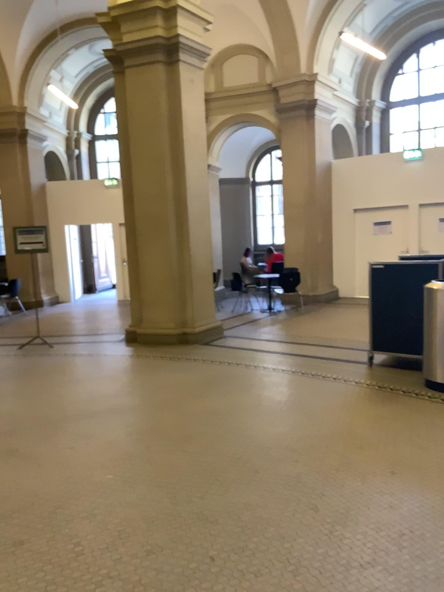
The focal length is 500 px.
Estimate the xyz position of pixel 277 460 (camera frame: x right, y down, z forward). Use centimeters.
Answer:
(38, 116, 338)

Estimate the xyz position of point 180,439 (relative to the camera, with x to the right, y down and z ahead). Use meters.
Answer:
(-0.31, 1.15, 3.80)

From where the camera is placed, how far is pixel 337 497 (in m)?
2.90

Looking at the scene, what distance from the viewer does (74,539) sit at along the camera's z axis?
103 inches

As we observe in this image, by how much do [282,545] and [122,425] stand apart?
6.52ft

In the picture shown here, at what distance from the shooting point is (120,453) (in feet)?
11.8

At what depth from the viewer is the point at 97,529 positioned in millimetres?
2684

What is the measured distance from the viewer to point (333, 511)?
2.76m

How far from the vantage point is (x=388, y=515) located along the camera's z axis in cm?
270

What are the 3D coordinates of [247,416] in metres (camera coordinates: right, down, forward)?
(0.22, 1.08, 4.22)

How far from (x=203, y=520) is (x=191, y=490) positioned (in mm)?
329

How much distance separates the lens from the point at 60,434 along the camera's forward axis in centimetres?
397

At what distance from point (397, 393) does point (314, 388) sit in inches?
30.2

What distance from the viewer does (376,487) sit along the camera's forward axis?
2984mm

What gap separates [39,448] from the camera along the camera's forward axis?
374cm
